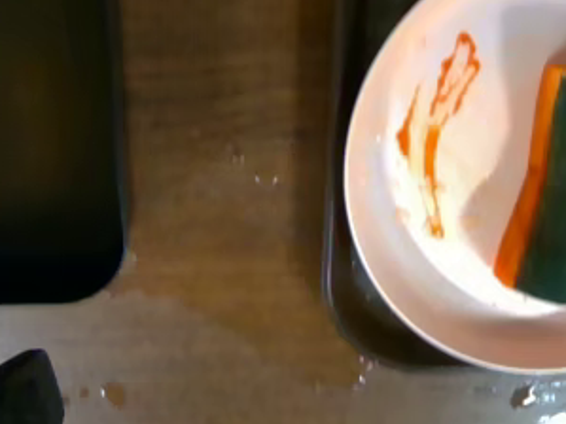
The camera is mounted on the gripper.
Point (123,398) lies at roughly 30.2cm from the camera.
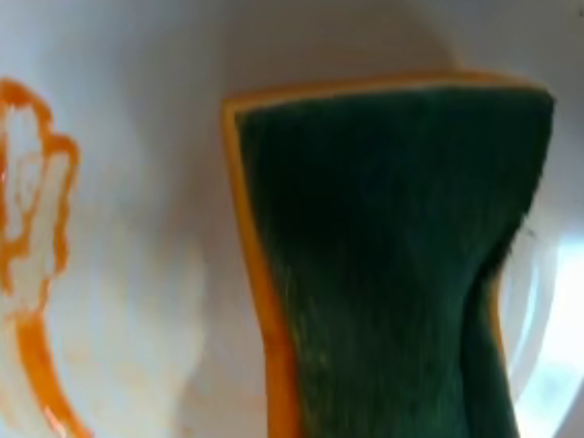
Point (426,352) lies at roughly 11.1cm from the camera.
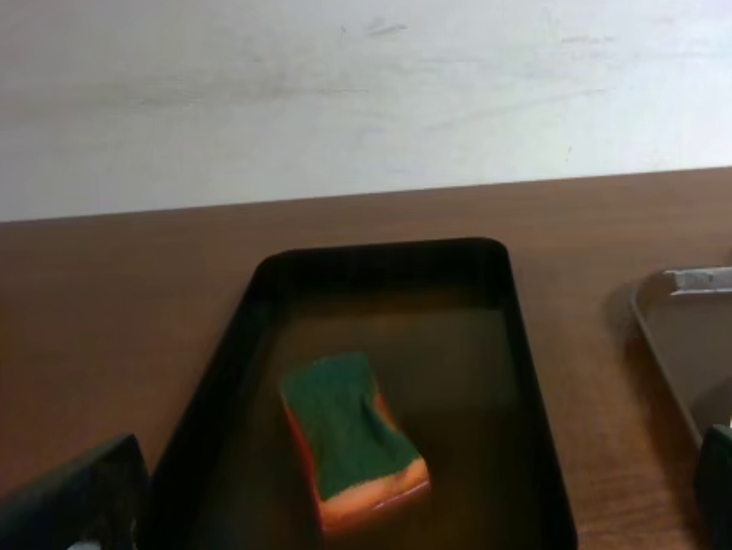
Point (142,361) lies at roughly 42.3cm from the camera.
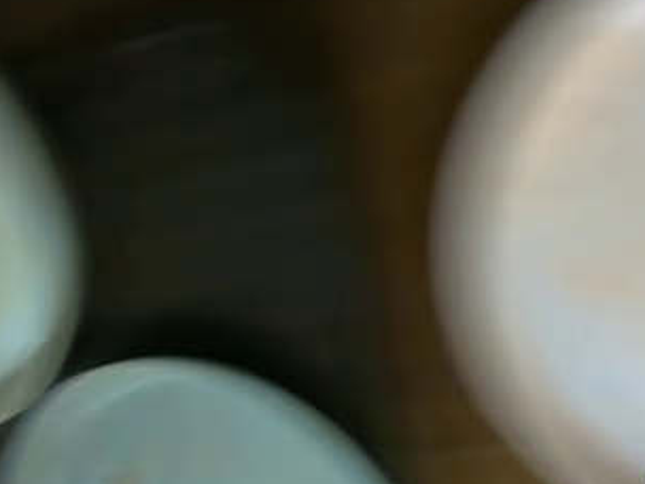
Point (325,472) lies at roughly 25.9cm from the camera.
